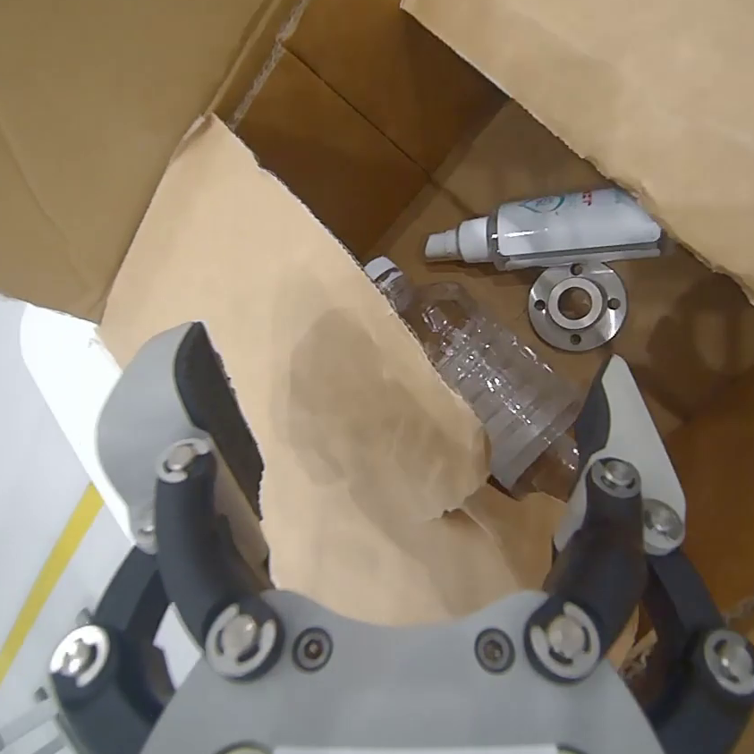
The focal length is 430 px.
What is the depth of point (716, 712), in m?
0.058
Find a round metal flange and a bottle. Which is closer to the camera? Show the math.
Round metal flange: at (577, 306), depth ≈ 26.2 cm
Bottle: at (600, 224), depth ≈ 22.4 cm
Comparison: 22.4 < 26.2
Closer to the camera: bottle
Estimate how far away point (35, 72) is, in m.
0.129
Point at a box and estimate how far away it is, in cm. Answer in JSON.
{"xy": [63, 175], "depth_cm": 15.1}
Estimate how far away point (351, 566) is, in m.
0.146
